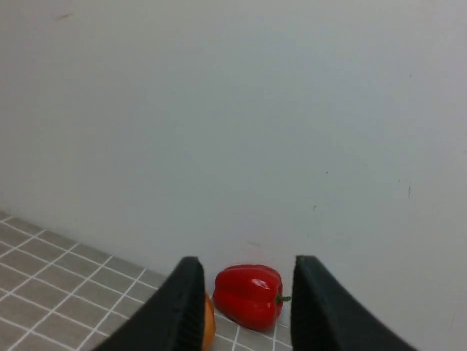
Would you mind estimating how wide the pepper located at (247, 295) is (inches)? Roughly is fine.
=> It's about 3 in across.
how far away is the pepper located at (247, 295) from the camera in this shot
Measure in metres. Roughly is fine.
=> Looks like 0.52 m.
